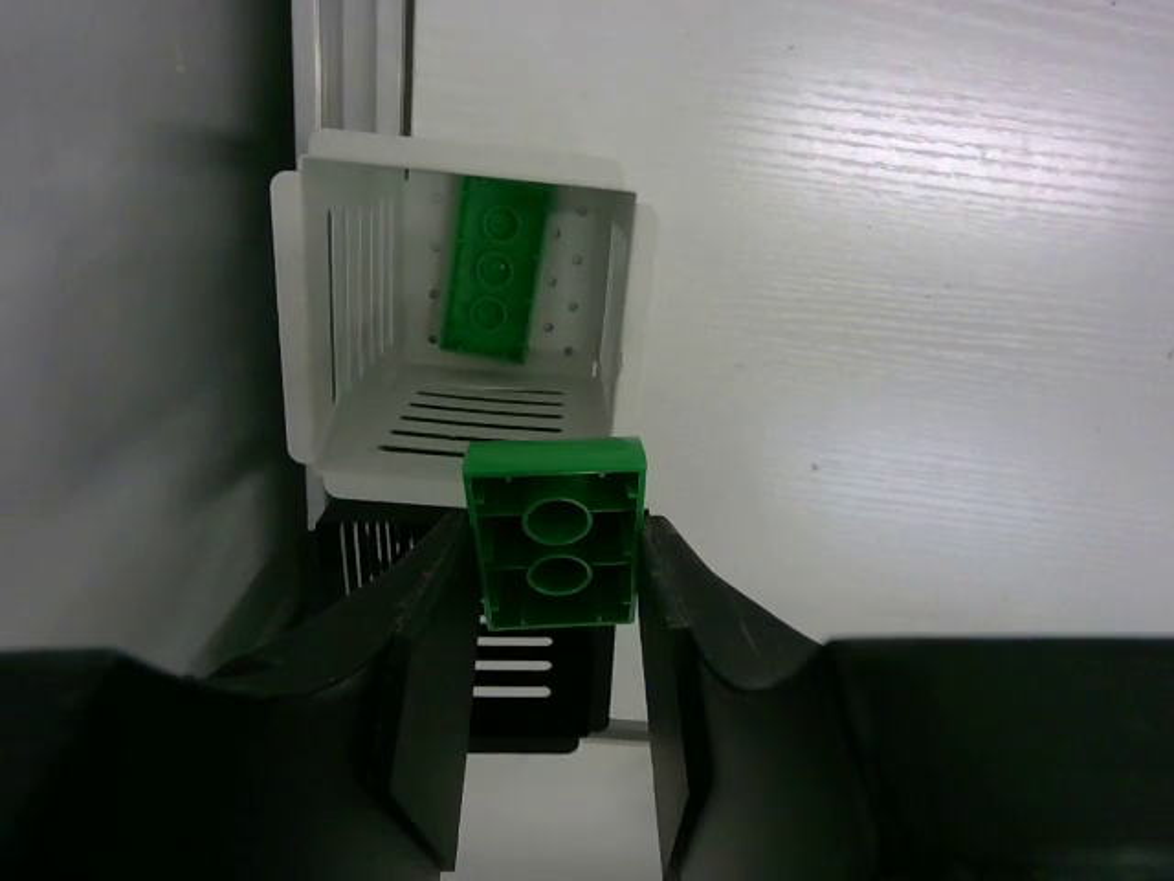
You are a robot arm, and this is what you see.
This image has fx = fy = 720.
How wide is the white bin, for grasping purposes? 8 centimetres
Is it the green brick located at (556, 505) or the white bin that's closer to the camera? the green brick
